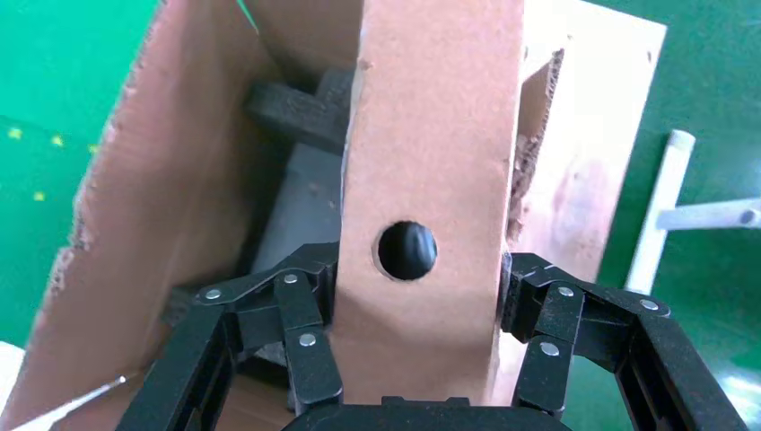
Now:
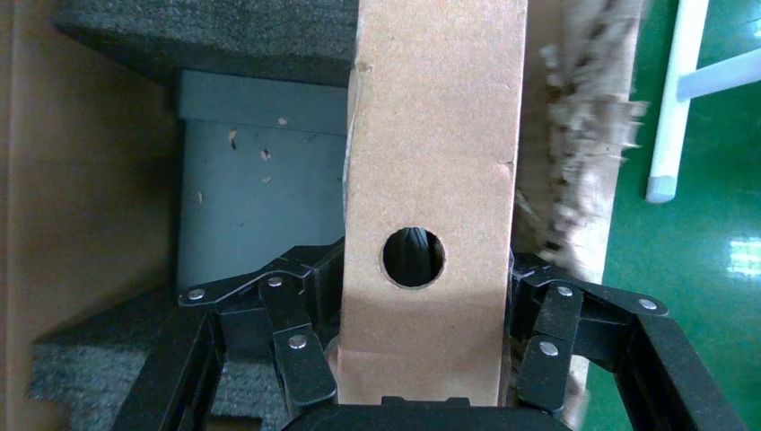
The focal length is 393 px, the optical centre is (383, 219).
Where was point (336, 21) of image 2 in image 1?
hidden
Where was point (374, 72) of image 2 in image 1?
moved
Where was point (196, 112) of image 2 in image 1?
[296, 167]
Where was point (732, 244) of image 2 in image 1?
hidden
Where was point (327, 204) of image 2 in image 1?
hidden
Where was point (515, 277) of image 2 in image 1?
on the gripper
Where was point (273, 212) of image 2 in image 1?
[324, 242]
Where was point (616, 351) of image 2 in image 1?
on the gripper
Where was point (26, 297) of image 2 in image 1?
[182, 254]
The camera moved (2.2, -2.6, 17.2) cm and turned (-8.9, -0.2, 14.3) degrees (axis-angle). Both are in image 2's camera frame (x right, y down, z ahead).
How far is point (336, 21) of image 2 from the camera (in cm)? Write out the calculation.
Same point in image 1: hidden, so can't triangulate
Estimated depth: about 25.4 cm
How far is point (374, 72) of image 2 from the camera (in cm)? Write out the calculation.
Same point in image 1: it moved, so can't triangulate
Estimated depth: about 11.9 cm
